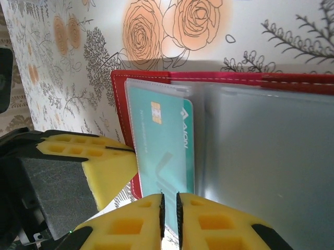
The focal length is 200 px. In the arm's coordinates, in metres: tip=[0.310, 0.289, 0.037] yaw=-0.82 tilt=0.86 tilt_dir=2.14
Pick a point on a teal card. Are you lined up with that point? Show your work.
Teal card: at (165, 140)
Going straight down, the gripper lands at: (195, 187)
Offset right in the picture ≈ -0.018 m
Offset up in the picture ≈ 0.021 m
Picture right, in the arm's axes = (cos(yaw), sin(yaw)) = (cos(-0.82), sin(-0.82)) = (0.682, -0.731)
Picture up, in the arm's axes = (-sin(yaw), cos(yaw)) = (0.731, 0.682)
Move = offset right × picture right + offset up × picture up = -0.018 × (0.682, -0.731) + 0.021 × (0.731, 0.682) = (0.003, 0.027) m
New position = tip + move = (0.310, 0.289) + (0.003, 0.027) = (0.313, 0.316) m
Distance to move = √(0.003² + 0.027²) = 0.027 m
Lined up (within 0.02 m)? 0.027 ≥ 0.02, so no
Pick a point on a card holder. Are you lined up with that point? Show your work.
Card holder: at (229, 79)
Going straight down, the gripper lands at: (195, 187)
Offset right in the picture ≈ 0.012 m
Offset up in the picture ≈ 0.055 m
Picture right, in the arm's axes = (cos(yaw), sin(yaw)) = (cos(-0.82), sin(-0.82)) = (0.682, -0.731)
Picture up, in the arm's axes = (-sin(yaw), cos(yaw)) = (0.731, 0.682)
Move = offset right × picture right + offset up × picture up = 0.012 × (0.682, -0.731) + 0.055 × (0.731, 0.682) = (0.048, 0.029) m
New position = tip + move = (0.310, 0.289) + (0.048, 0.029) = (0.358, 0.318) m
Distance to move = √(0.048² + 0.029²) = 0.056 m
Lined up (within 0.02 m)? 0.056 ≥ 0.02, so no
